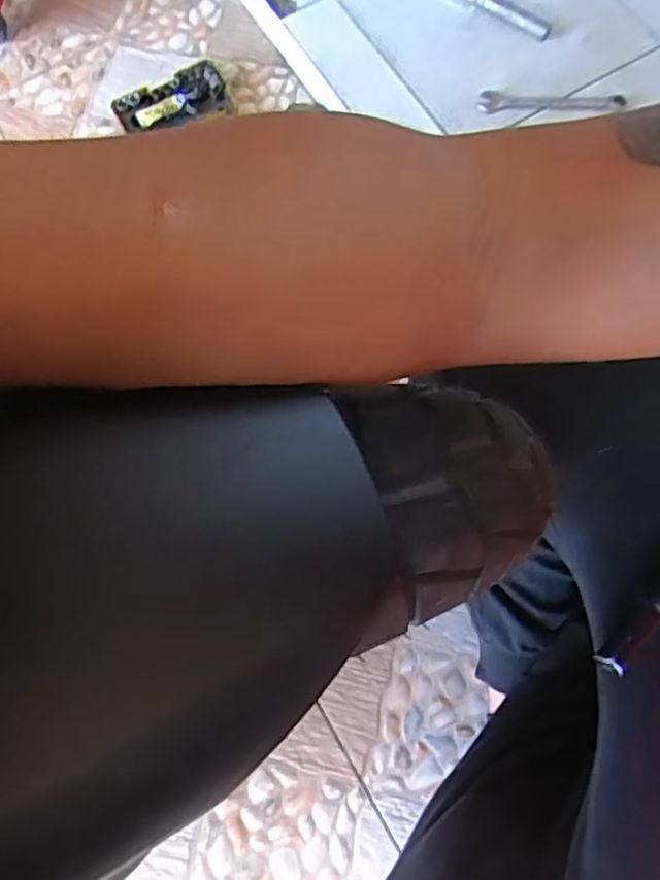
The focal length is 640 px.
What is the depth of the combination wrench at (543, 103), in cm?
79.7
